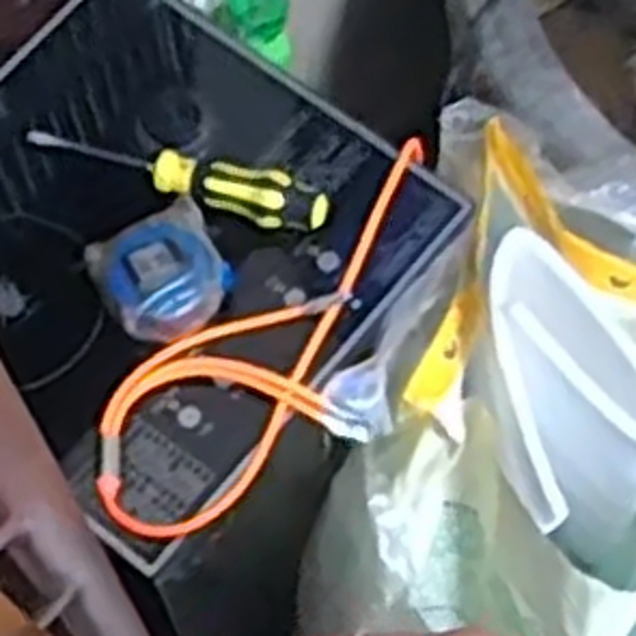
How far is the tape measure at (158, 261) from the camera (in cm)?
86.7
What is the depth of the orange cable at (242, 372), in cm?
87.6
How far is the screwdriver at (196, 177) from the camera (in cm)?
89.9
